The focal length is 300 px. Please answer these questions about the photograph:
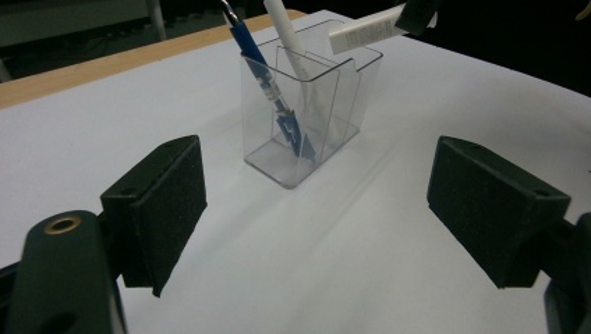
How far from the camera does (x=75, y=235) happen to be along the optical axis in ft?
0.202

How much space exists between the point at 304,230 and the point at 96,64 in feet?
1.300

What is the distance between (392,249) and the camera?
22.8 cm

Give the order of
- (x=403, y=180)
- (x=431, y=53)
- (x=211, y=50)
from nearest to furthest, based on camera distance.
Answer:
(x=403, y=180) → (x=211, y=50) → (x=431, y=53)

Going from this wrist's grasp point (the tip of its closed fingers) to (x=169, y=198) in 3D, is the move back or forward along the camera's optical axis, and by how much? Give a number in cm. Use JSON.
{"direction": "back", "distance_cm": 3.1}

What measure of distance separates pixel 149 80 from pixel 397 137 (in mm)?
308

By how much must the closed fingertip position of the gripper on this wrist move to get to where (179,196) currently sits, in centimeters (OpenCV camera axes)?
(-4.3, 0.7, -2.6)

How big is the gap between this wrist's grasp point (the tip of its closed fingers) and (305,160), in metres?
0.144

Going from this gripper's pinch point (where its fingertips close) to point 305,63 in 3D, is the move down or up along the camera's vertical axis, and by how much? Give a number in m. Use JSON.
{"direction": "up", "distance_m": 0.084}

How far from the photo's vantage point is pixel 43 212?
0.740 ft

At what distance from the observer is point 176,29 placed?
7.385 ft

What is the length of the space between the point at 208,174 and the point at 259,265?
10.0cm

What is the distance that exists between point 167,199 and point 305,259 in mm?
154

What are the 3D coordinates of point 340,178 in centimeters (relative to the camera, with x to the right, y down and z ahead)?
(4.2, 1.1, 28.0)

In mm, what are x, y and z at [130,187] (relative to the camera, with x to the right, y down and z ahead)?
(-39, 5, 71)

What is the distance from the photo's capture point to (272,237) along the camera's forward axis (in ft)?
0.745

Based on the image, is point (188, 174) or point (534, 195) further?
point (188, 174)

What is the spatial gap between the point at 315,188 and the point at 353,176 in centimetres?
4.1

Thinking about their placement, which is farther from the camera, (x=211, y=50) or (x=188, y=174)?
(x=211, y=50)

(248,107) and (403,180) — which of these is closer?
(248,107)

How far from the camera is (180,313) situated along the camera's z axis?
0.182 m

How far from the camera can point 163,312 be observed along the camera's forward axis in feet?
0.595

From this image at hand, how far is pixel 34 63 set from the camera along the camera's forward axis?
1.654m

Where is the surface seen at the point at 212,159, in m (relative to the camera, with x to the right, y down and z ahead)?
(-0.078, -0.007, 0.284)

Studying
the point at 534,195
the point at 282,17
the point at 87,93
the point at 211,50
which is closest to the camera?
the point at 534,195

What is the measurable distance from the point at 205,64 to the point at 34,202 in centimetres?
26.7

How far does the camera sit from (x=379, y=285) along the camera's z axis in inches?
8.11
